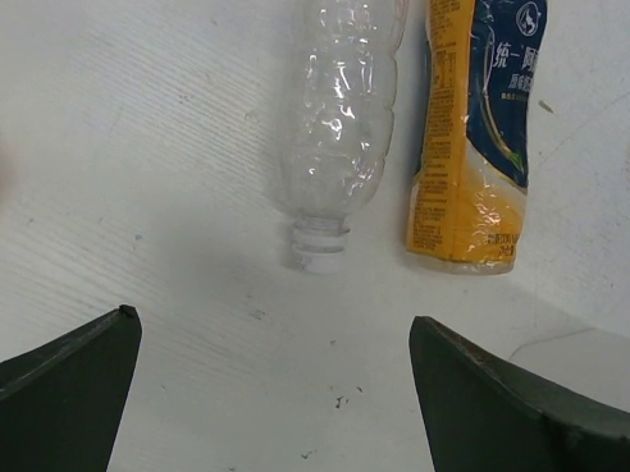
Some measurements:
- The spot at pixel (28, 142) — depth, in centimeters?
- 27.1 centimeters.
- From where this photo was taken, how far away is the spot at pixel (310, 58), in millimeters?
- That's 260 millimeters.
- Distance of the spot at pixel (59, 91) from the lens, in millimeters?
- The depth is 272 millimeters.
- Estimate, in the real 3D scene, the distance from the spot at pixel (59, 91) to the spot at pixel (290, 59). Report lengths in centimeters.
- My estimate is 13.0 centimeters.
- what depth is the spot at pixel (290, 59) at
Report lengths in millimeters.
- About 299 millimeters from the camera.
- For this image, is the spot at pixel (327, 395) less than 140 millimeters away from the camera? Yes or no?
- No
